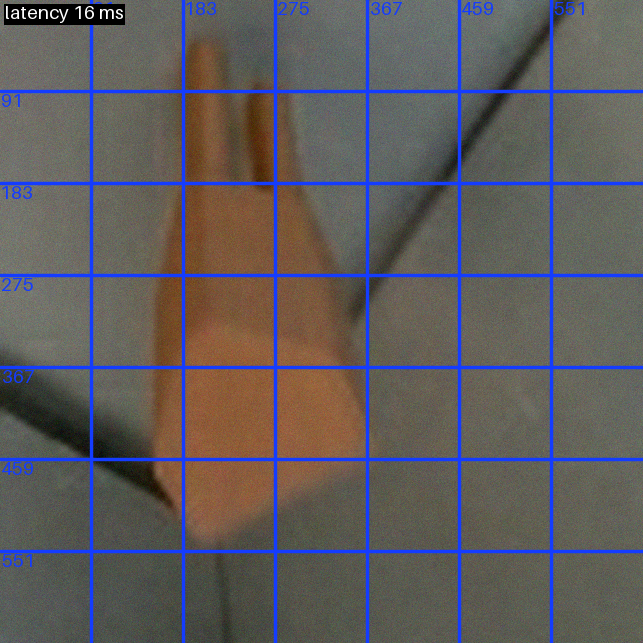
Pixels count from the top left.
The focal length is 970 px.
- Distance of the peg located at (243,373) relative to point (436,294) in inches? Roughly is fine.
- Around 4 inches, point to point.
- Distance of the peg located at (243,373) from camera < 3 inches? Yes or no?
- no
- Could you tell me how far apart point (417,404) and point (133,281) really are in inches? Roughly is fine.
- I'd say 3 inches.
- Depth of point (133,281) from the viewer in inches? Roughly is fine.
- That's 11 inches.
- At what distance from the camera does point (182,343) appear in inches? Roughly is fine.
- 7 inches, roughly.
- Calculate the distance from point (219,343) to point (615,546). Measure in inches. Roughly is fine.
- Just about 5 inches.
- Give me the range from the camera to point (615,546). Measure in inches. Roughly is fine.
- Estimated at 10 inches.
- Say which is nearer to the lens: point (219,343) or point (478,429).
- Going with point (219,343).
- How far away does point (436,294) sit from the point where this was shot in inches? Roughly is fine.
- Estimated at 11 inches.
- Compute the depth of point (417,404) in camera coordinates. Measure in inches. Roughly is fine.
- It's 11 inches away.
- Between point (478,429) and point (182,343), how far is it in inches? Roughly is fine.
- About 5 inches, straight-line.
